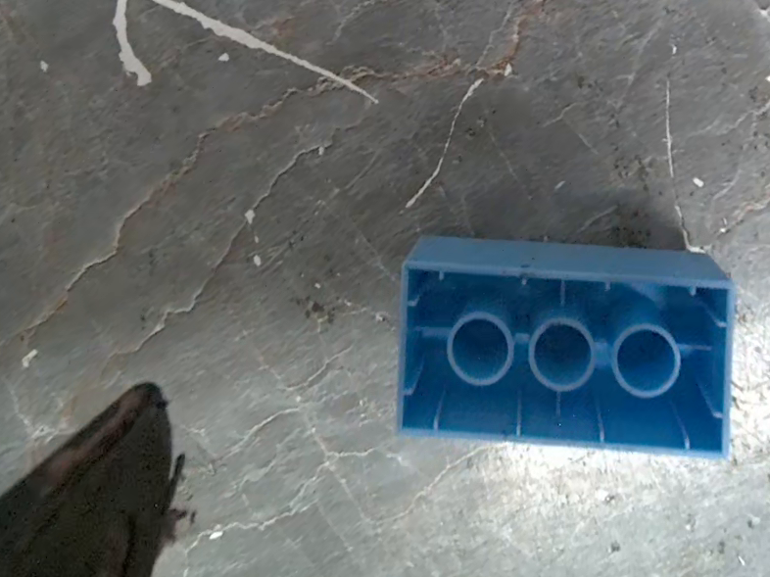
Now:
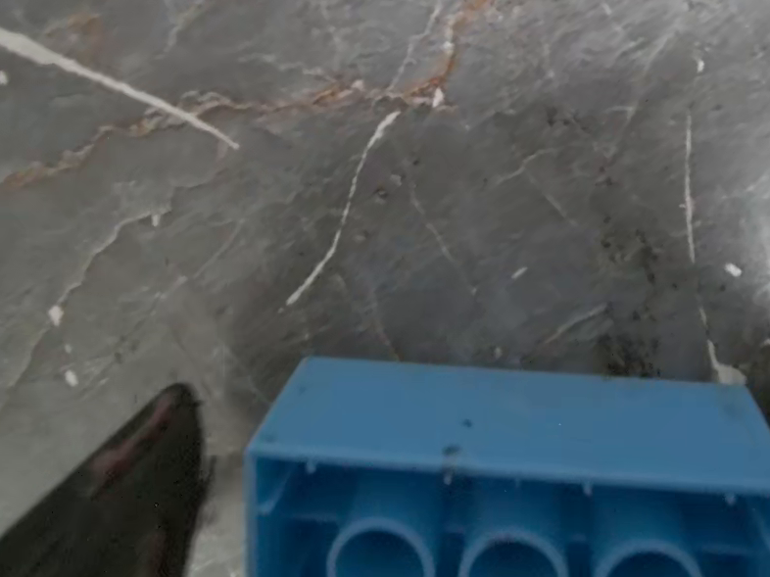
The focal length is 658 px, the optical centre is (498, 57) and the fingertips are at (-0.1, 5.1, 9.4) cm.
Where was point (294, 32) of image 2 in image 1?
[417, 28]
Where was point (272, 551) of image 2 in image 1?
[413, 334]
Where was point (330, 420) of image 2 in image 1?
[450, 252]
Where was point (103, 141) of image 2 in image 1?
[289, 98]
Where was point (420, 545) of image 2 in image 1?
[505, 329]
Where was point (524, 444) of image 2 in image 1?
[568, 262]
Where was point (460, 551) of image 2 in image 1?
[530, 332]
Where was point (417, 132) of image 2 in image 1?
[495, 92]
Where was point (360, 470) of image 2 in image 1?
[469, 281]
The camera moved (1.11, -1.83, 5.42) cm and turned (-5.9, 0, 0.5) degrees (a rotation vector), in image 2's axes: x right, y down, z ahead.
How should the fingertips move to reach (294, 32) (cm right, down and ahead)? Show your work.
Match in image 1: (417, 28)
Lens distortion: small
Without the rotation = (417, 28) rotated by (5.9, 0, -0.5) degrees = (416, -40)
Shift in x = 416 − 294 = 122 px
Pixels from centre = 416 − 498 = -82 px
Depth = (focal length × move right − pixels from centre × move ahead) ÷ shift = (658 × 1.11 − (-82) × 5.42) ÷ 122 = (730.38 − (-444.44)) ÷ 122 = 1174.82 ÷ 122 = 9.6 cm
Right of the camera = (x − centre x) × depth ÷ focal length = (294 − 498) × 9.6 ÷ 658 = -3.0 cm
Down from the camera = (y − centre y) × depth ÷ focal length = (32 − 57) × 9.6 ÷ 658 = -0.4 cm
From the fingertips = (right, down, depth) − fingertips = (-3.0, -0.4, 9.6) − (-0.1, 5.1, 9.4) = (-2.9, -5.5, 0.2) cm
Between the fingers? no
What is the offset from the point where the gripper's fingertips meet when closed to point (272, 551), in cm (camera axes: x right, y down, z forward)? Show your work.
Match in image 1: (413, 334)
Lens distortion: small
Without the rotation = (413, 334) rotated by (5.9, 0, -0.5) degrees = (418, 258)
Shift in y = 258 − 551 = -293 px
Pixels from centre = 258 − 57 = 201 px
Depth = (focal length × move down − pixels from centre × move ahead) ÷ shift = (658 × (-1.83) − 201 × 5.42) ÷ (-293) = (-1204.14 − 1089.42) ÷ (-293) = -2293.56 ÷ (-293) = 7.8 cm
Right of the camera ≈ -2.7 cm
Down from the camera ≈ 5.5 cm
From the fingertips = (right, down, depth) − fingertips = (-2.7, 5.5, 7.8) − (-0.1, 5.1, 9.4) = (-2.6, 0.4, -1.6) cm
Between the fingers? maybe
